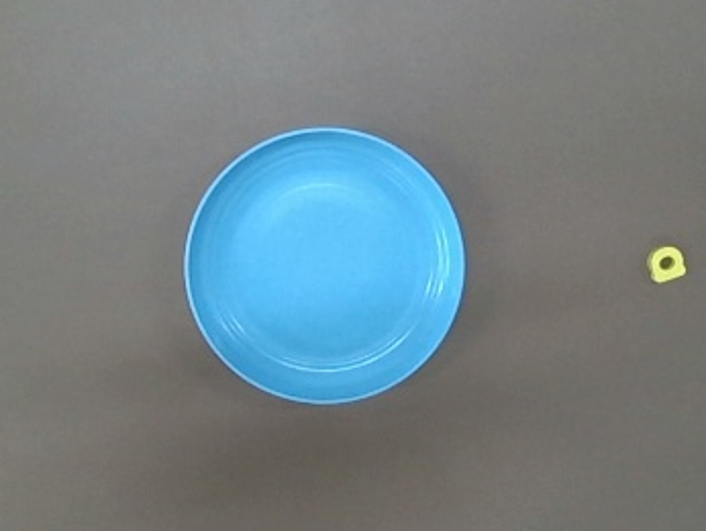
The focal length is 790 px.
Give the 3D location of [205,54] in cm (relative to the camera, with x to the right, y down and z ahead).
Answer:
(-10.5, -14.9, 55.3)

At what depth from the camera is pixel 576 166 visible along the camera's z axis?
584 mm

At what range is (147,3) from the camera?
1.786ft

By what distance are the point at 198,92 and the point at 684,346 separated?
40.9 cm

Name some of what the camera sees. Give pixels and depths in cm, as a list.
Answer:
- blue plate [325,266]: 57.4 cm

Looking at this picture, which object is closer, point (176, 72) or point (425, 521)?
point (176, 72)

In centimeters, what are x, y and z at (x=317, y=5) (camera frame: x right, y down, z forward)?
(-2.6, -18.3, 55.4)

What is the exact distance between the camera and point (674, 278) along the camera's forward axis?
1.975ft

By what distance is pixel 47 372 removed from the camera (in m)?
0.577

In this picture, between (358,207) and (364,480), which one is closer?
(358,207)

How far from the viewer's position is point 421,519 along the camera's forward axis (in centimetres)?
61.5

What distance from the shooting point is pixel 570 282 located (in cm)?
59.7

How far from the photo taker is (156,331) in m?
0.578

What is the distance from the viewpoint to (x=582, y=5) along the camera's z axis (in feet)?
1.864

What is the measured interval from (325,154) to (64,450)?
295 millimetres

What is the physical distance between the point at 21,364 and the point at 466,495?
35.1 cm

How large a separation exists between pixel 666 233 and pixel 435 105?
19.8cm
